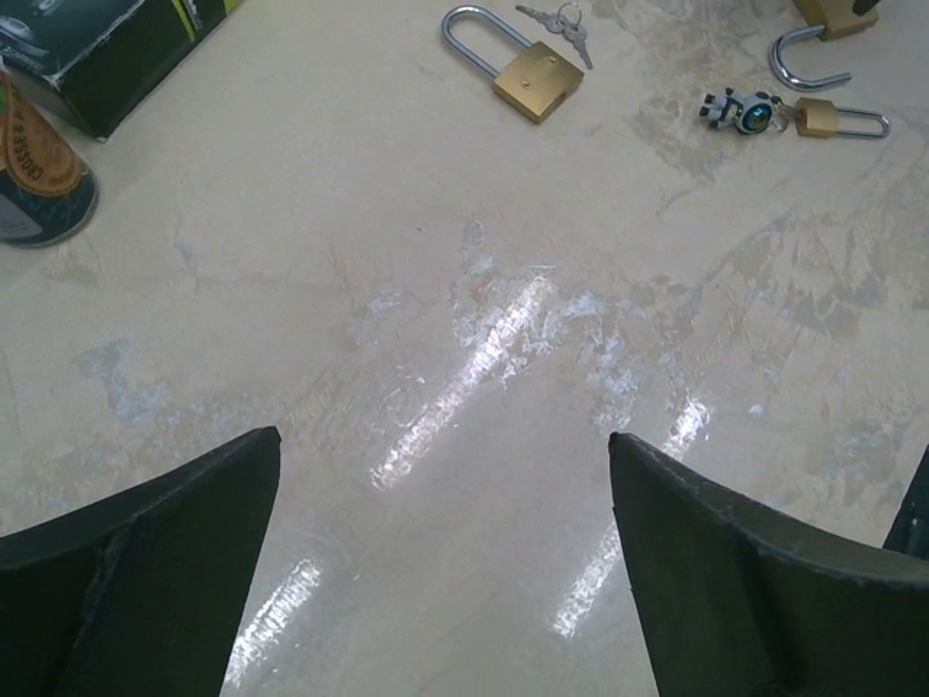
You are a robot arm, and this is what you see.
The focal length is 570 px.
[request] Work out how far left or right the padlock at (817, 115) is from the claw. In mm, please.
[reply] right 277 mm
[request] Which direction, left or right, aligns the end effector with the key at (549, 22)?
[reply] right
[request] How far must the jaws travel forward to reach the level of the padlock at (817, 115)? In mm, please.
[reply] approx. 344 mm
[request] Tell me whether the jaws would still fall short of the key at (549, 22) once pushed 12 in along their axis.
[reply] yep
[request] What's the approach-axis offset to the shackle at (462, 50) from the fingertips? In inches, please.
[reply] approx. 14.9 in
